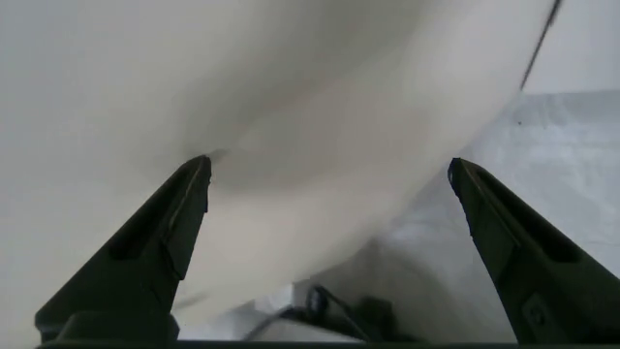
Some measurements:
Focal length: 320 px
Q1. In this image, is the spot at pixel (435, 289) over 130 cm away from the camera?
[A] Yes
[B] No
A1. B

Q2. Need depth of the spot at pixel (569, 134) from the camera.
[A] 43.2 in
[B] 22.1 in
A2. B

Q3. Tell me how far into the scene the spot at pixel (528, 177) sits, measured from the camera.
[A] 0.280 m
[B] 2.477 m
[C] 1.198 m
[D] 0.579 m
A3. D

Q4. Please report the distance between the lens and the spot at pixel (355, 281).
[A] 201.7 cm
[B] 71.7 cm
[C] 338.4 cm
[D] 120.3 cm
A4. B

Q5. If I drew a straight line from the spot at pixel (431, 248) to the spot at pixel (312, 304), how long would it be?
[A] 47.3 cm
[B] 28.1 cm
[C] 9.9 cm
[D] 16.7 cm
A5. B

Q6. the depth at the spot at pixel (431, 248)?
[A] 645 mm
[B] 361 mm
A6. A

